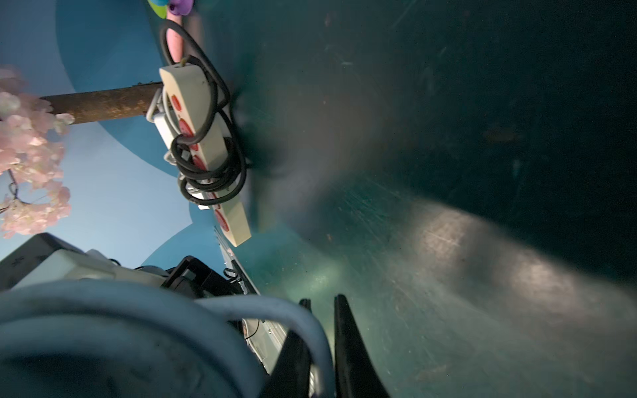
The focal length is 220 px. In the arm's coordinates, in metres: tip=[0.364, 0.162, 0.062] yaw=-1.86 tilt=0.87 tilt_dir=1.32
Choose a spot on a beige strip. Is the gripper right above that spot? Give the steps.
Beige strip: at (214, 150)
Where the gripper would land: (395, 250)
Offset right in the picture: about -0.236 m
Offset up in the picture: about -0.003 m
Picture right, in the arm's axes = (cos(yaw), sin(yaw)) = (cos(-1.86), sin(-1.86)) = (-0.285, -0.958)
Picture up, in the arm's axes = (-sin(yaw), cos(yaw)) = (0.958, -0.285)
Move = offset right * picture right + offset up * picture up = -0.236 * (-0.285, -0.958) + (-0.003) * (0.958, -0.285) = (0.064, 0.227) m
New position = tip + move = (0.364, 0.162) + (0.064, 0.227) = (0.428, 0.389) m
Distance to move = sqrt(0.064^2 + 0.227^2) = 0.236 m
Lined up (within 0.02 m)? 0.236 >= 0.02, so no
